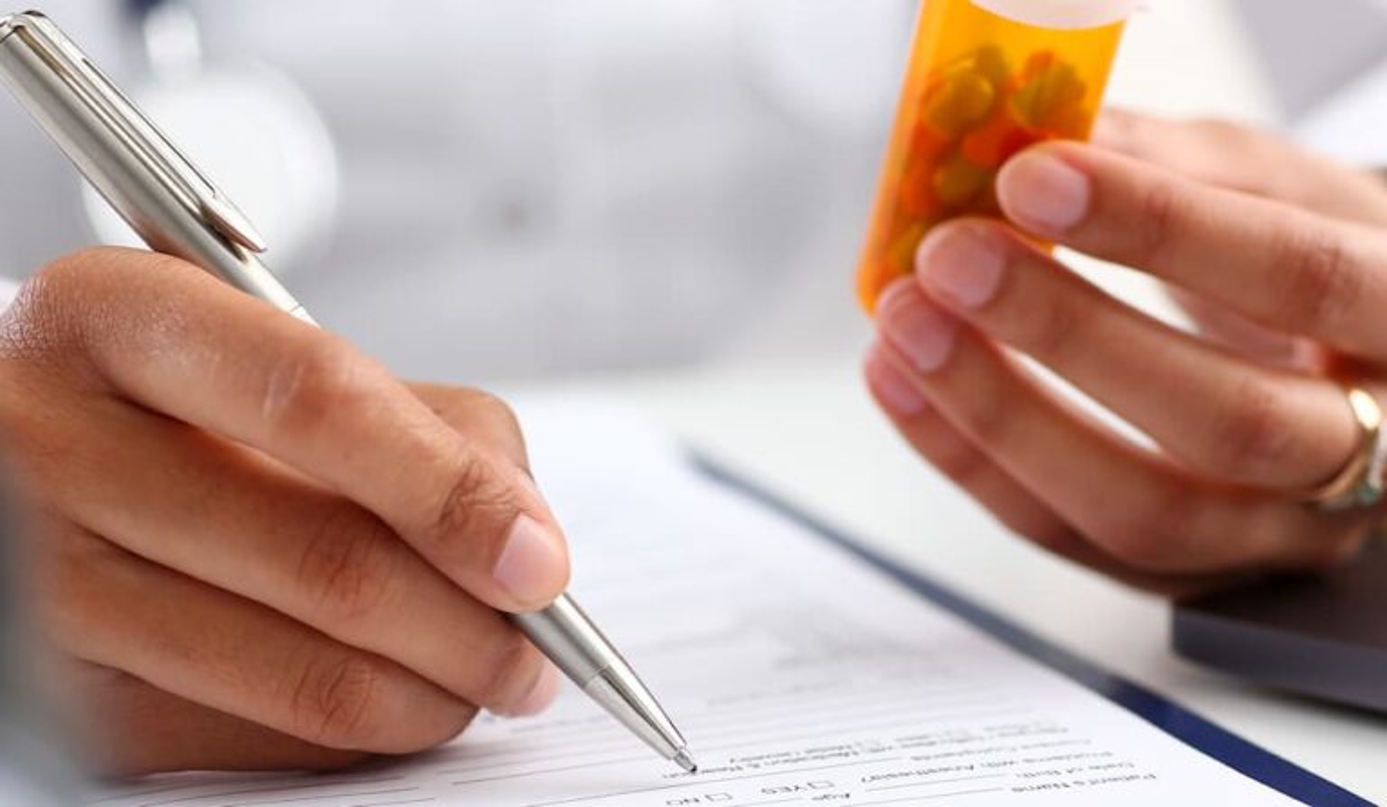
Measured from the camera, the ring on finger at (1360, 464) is 0.356 meters away.
